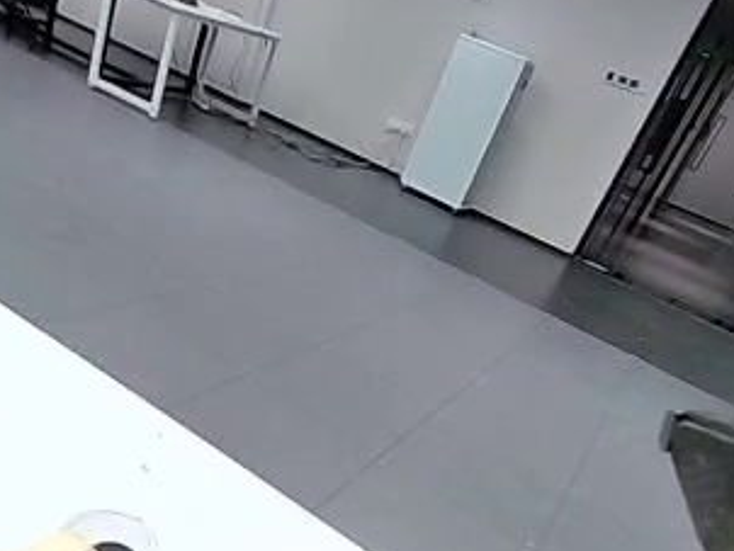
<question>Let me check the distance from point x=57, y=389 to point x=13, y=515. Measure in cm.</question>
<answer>roughly 13.3 cm</answer>
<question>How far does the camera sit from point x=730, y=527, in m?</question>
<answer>Close to 0.081 m.</answer>
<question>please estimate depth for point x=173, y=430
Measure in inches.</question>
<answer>It's about 20.0 in away.</answer>
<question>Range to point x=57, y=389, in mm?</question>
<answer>I'd say 502 mm.</answer>
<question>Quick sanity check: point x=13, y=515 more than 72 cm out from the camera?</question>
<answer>No.</answer>
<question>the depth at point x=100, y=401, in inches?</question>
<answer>Estimated at 20.0 in.</answer>
